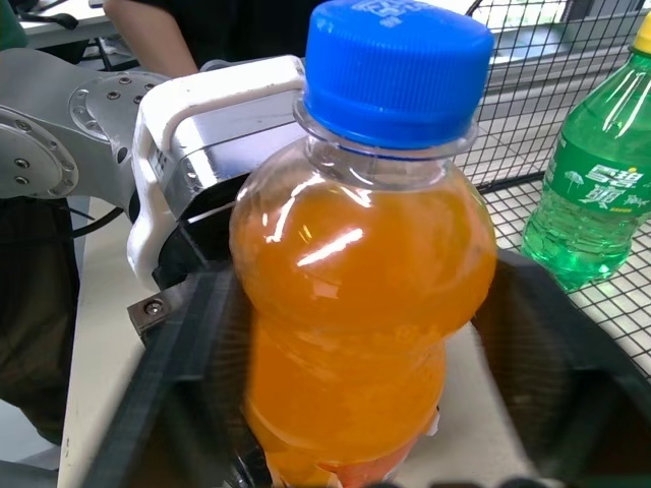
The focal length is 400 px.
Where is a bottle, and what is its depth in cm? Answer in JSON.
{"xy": [364, 248], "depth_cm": 6.8}
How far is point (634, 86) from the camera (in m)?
0.195
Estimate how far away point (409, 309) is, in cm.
7.1
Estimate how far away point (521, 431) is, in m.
0.073
